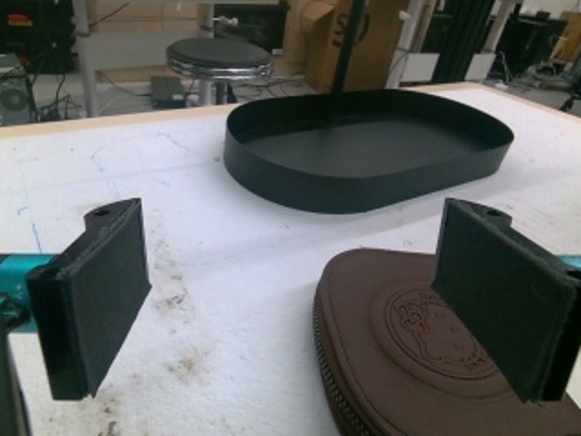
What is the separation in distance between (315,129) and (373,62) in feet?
7.710

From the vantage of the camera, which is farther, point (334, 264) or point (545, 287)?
point (334, 264)

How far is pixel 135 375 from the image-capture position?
160 mm

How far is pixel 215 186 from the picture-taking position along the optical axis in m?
0.294

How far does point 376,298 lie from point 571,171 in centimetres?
34.6

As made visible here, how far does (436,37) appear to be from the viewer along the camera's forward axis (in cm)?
246.3

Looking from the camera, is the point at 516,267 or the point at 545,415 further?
the point at 545,415

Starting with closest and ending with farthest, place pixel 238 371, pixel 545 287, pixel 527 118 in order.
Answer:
pixel 545 287 < pixel 238 371 < pixel 527 118

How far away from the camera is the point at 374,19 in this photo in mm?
2382

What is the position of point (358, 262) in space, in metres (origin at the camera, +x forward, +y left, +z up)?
(0.202, -0.034, -0.022)

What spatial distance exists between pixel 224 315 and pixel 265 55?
113.1 centimetres

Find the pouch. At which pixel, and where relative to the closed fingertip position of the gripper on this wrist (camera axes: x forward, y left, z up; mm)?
(405, 362), offset (40, -44, -48)

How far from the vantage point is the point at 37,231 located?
8.73 inches

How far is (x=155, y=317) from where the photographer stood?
0.611 ft

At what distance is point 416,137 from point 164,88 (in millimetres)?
2067

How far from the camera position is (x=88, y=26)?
1.485 m

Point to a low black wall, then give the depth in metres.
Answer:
[344,186], 0.274 metres

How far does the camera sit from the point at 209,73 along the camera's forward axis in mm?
1057

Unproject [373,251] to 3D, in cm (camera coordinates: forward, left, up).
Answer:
(21.2, -4.3, -1.8)
